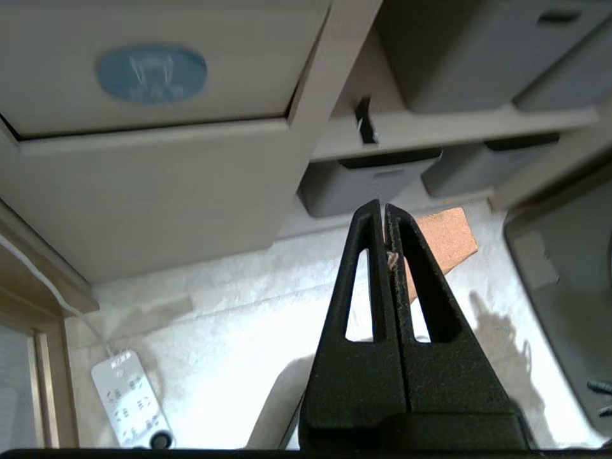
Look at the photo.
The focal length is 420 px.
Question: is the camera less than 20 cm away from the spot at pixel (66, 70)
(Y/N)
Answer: N

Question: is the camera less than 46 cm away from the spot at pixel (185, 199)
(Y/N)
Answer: N

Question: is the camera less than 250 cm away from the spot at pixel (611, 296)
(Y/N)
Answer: Y

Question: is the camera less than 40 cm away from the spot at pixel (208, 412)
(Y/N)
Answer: N

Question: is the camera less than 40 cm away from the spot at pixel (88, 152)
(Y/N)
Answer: N

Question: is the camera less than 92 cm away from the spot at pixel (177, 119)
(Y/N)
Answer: Y

